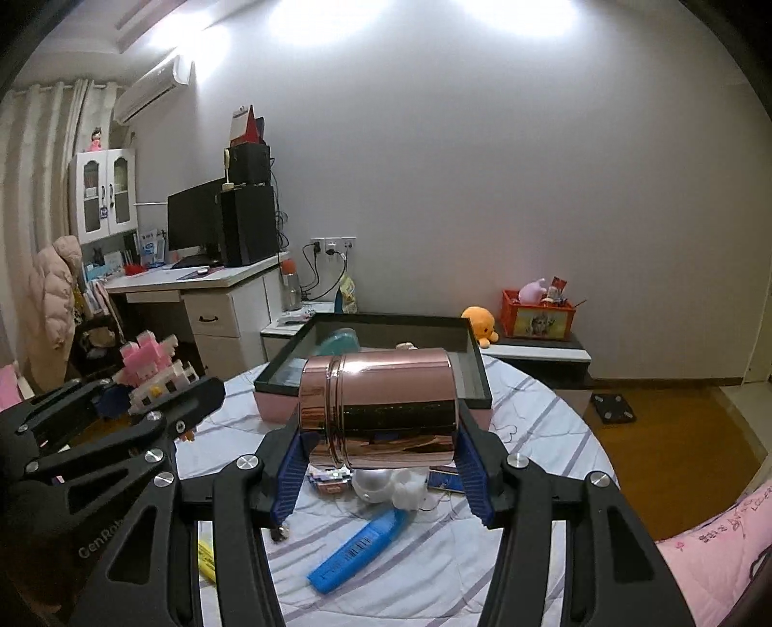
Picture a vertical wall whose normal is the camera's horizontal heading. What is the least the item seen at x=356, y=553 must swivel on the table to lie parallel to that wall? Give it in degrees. 51
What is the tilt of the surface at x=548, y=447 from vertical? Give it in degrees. 90
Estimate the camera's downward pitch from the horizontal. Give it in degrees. 22
